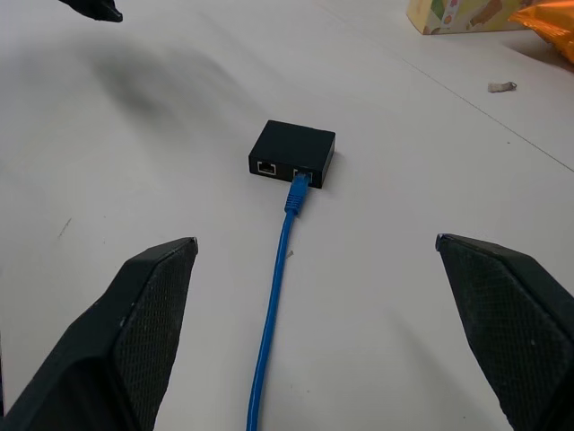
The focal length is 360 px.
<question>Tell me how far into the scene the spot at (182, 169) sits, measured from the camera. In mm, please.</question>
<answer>263</answer>
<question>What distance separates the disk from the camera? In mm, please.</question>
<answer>not in frame</answer>
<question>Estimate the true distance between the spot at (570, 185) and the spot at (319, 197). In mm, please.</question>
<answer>195</answer>
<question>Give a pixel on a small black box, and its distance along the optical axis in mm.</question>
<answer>(292, 153), 253 millimeters</answer>
